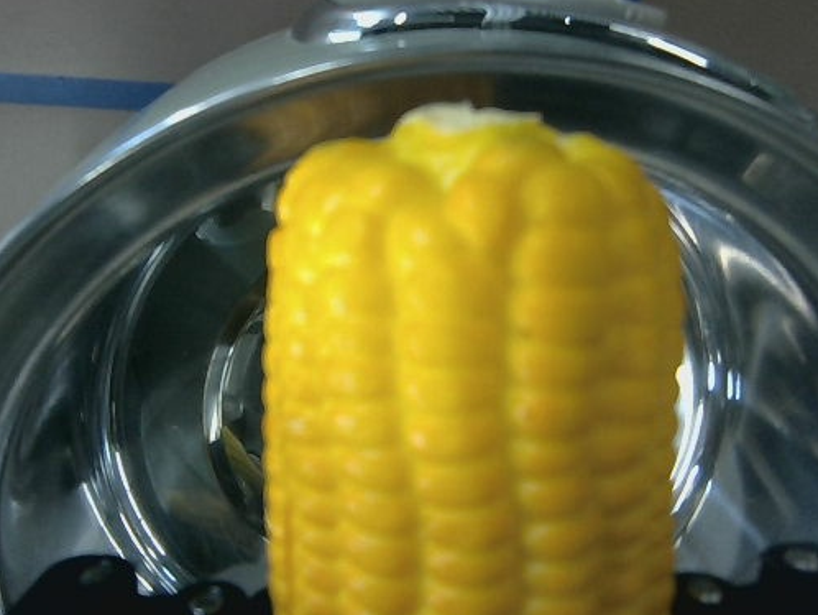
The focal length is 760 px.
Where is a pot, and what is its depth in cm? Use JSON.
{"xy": [78, 406], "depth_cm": 19.8}
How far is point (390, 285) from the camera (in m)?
0.091
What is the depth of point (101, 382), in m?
0.209
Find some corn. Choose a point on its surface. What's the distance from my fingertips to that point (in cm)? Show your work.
Where the fingertips would meet: pixel (427, 517), depth ~ 16.0 cm
Corn: pixel (472, 352), depth ~ 9.2 cm
Forward = object depth - fingertip depth = 9.2 - 16.0 = -6.8 cm
Right of the fingertips ~ 0.0 cm
Down from the fingertips ~ -4.5 cm
Distance = sqrt(forward**2 + right**2 + down**2) = sqrt((-6.8)**2 + 0.0**2 + (-4.5)**2) = 8.2 cm
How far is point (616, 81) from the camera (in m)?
0.140
